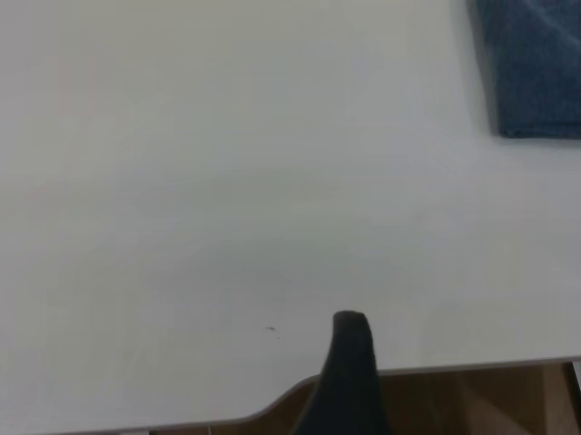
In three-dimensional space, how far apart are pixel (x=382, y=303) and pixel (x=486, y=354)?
8.1 cm.
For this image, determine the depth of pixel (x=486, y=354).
40.5 cm.
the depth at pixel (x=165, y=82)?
50.3 cm.
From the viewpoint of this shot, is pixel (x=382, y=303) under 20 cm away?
No.
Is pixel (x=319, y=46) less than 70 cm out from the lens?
Yes.
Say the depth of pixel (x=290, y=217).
45.8 cm.
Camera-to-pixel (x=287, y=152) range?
48.4 cm.
